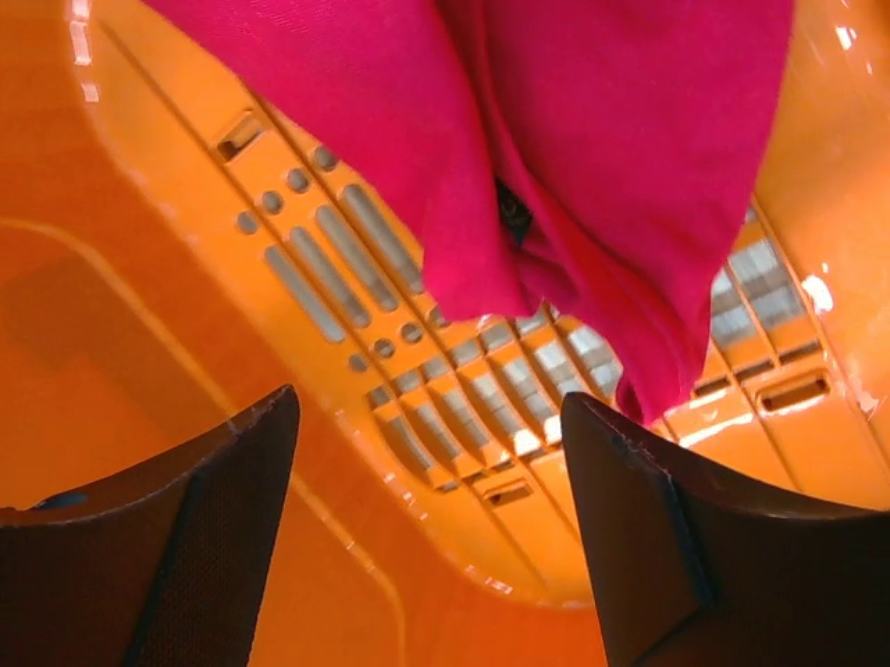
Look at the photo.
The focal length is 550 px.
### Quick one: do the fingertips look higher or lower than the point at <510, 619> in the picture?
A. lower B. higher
B

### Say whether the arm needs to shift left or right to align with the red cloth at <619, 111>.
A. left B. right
B

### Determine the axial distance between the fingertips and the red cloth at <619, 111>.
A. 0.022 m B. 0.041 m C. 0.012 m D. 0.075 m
D

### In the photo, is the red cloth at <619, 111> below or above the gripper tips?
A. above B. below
A

